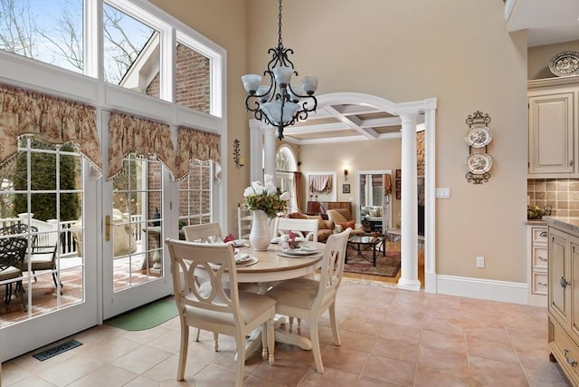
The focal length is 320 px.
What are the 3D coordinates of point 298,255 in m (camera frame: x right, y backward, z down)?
(0.07, -2.50, 0.48)

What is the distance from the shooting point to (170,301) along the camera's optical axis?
370 cm

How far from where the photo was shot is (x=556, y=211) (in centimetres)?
399

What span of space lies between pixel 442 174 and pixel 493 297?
159 centimetres

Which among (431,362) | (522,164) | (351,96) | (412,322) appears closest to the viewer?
(431,362)

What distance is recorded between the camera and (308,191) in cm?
1042

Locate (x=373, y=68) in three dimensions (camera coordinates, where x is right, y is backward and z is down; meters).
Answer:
(1.17, -4.44, -1.74)

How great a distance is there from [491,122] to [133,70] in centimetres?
421

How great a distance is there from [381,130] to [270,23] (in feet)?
15.1

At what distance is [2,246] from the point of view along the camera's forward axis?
241cm

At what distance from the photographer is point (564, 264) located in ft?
6.92

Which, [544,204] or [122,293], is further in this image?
[544,204]

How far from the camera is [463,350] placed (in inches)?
103

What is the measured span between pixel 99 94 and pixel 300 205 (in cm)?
765

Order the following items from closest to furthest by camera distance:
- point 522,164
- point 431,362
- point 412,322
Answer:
point 431,362
point 412,322
point 522,164

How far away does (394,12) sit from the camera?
14.1 ft

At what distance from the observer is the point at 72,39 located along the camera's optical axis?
2.90 metres

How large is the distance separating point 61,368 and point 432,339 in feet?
9.70

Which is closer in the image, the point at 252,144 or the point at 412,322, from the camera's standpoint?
the point at 412,322

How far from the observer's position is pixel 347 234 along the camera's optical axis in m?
2.51

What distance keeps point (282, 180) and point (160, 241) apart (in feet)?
19.8

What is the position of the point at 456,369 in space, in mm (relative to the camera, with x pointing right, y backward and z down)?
(1223, -2330, 1286)
